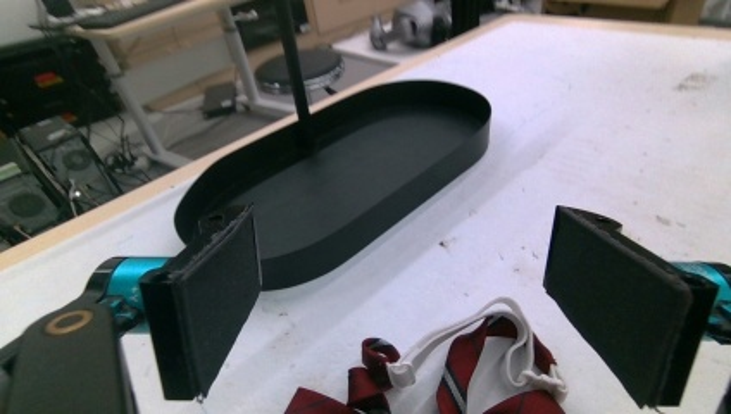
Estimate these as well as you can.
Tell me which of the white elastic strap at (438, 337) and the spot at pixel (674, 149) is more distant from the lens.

spot at pixel (674, 149)

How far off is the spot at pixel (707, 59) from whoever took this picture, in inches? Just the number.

16.6

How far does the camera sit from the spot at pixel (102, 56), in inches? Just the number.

56.4

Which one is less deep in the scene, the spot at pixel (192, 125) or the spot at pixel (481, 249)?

spot at pixel (481, 249)

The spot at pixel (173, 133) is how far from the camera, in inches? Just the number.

82.3

